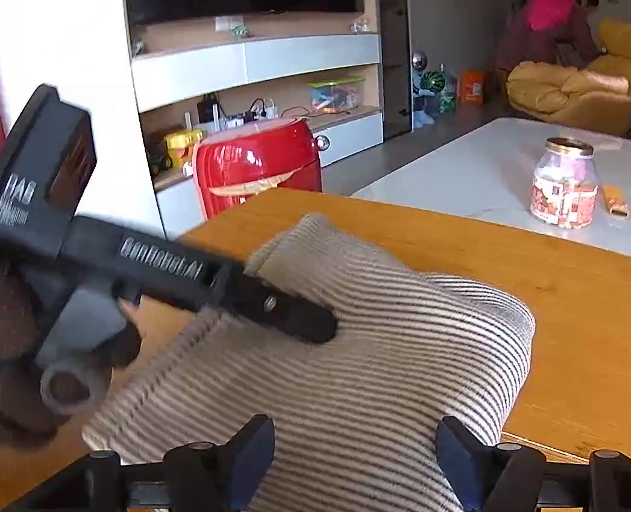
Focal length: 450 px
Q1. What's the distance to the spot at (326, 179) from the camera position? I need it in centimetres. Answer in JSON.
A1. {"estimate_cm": 235}

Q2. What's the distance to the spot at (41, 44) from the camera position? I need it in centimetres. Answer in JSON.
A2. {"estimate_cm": 121}

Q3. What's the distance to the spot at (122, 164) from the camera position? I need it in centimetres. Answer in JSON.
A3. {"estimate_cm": 155}

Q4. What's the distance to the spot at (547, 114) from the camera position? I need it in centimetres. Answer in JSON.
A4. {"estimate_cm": 196}

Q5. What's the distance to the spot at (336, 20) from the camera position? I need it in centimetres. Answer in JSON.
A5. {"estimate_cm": 244}

